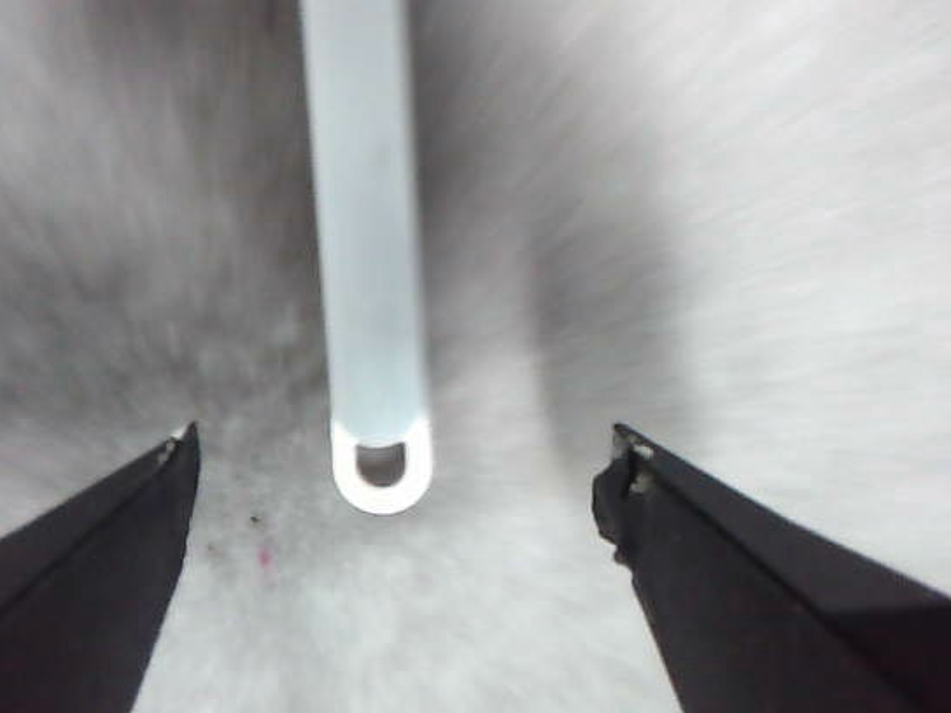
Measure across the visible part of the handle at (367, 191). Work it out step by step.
Physical size ~ 2.1 cm
Edges: (316, 195), (415, 189)
Apparent size = sqrt((415 - 316)**2 + (195 - 189)**2) = 99 px
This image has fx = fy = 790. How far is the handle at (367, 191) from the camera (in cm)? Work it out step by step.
Depth = focal length * physical size / apparent size = 790 * 2.1 / 99 = 16.8 cm
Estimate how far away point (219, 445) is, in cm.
15.9
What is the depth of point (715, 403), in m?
0.17
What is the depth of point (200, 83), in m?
0.16
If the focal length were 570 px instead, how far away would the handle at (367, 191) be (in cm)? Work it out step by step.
Depth = focal length * physical size / apparent size = 570 * 2.1 / 99 = 12.1 cm
